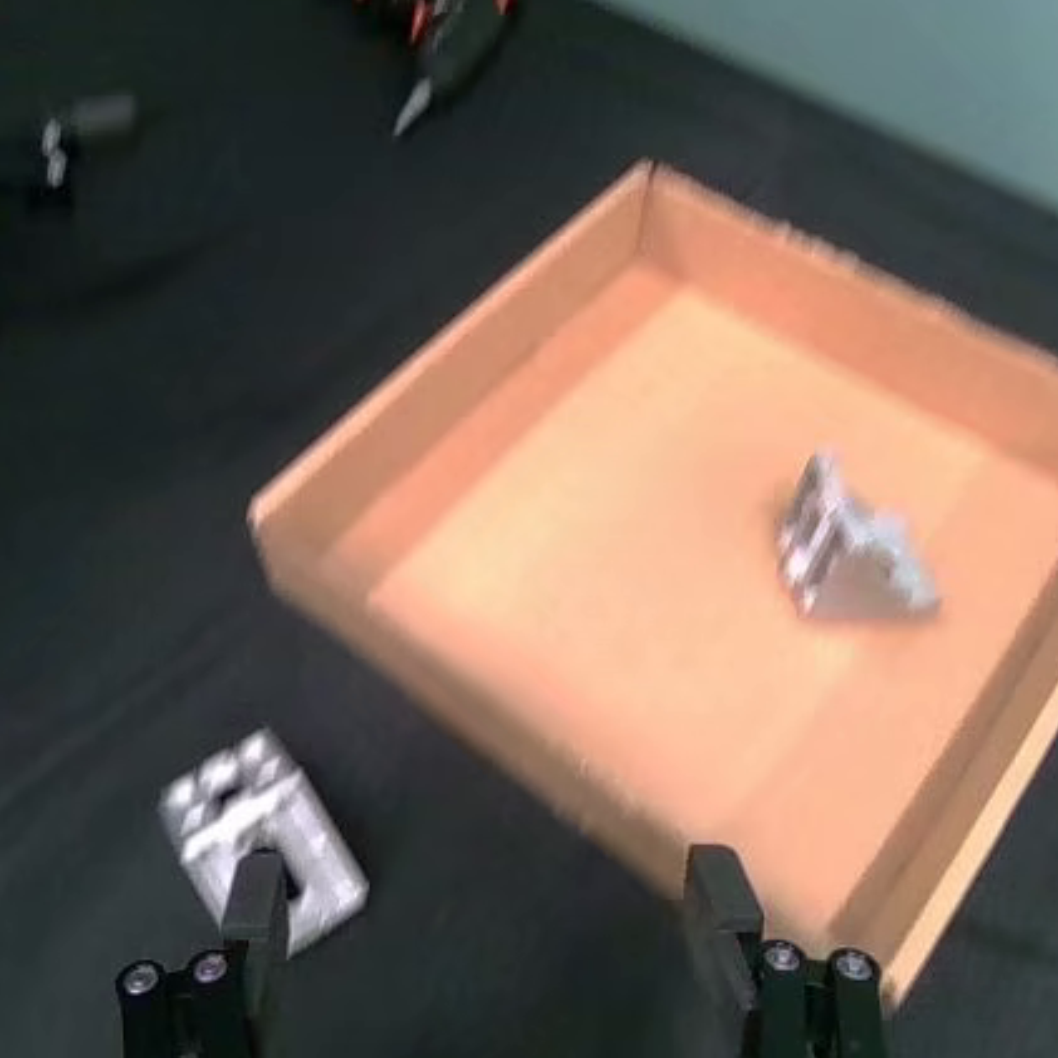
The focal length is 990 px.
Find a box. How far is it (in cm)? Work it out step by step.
Position in the image: (438, 669)
Edge pixels: (400, 368), (1053, 730)
Size in pixels = sqrt((1053 - 400)**2 + (730 - 368)**2) = 747 px
Physical size ~ 20.2 cm
Depth = focal length * physical size / size in pixels = 990 * 20.2 / 747 = 26.8 cm
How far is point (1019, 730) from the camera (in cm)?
25.2
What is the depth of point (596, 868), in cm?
26.5
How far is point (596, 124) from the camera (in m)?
0.442
